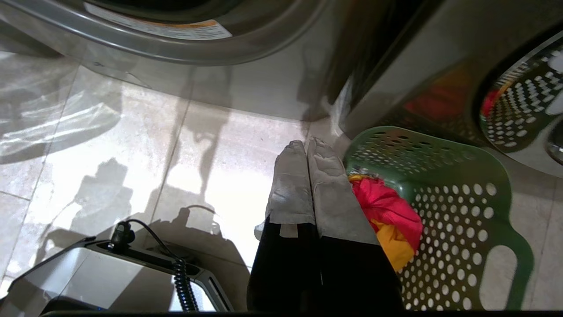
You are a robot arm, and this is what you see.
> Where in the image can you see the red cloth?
[386, 207]
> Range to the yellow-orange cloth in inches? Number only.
23.6
